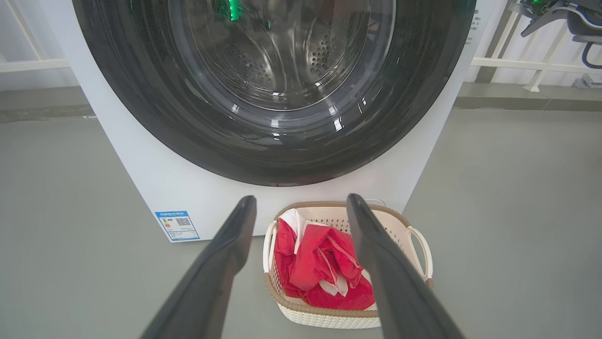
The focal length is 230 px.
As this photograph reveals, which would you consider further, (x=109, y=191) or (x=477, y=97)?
(x=477, y=97)

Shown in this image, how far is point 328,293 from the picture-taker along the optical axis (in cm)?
44.9

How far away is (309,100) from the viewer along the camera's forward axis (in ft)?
1.288

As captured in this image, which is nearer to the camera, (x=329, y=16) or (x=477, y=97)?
(x=329, y=16)

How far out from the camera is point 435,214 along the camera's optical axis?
28.28 inches

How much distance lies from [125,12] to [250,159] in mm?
246

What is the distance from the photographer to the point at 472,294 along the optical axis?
0.528m

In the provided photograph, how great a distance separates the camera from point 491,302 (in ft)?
1.704

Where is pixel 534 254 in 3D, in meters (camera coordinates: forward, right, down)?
(0.635, 0.679, 0.215)

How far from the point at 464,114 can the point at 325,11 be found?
1376 millimetres

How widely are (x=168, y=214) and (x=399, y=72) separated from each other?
51.1cm

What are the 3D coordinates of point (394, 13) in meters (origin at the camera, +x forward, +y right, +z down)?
(0.301, 0.125, -0.228)

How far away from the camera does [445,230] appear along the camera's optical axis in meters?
0.674

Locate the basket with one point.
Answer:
(413, 235)

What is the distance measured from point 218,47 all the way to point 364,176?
0.331 m

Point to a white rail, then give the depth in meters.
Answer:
(517,61), 1.143 meters

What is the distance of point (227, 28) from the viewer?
30.8 cm

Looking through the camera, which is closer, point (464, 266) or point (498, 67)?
point (464, 266)

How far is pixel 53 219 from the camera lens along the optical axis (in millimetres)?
540
